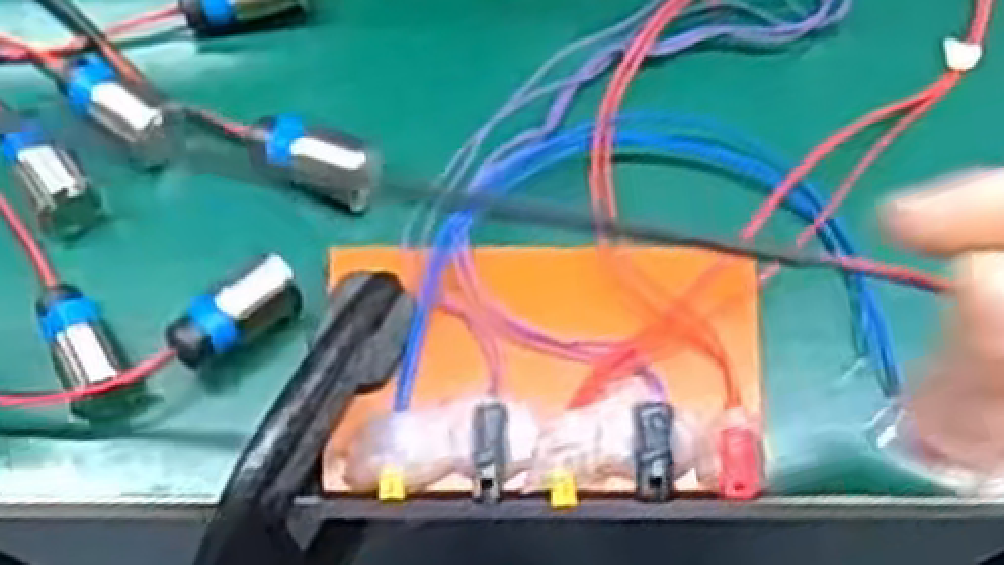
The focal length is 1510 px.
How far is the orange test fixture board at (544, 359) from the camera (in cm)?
40.7
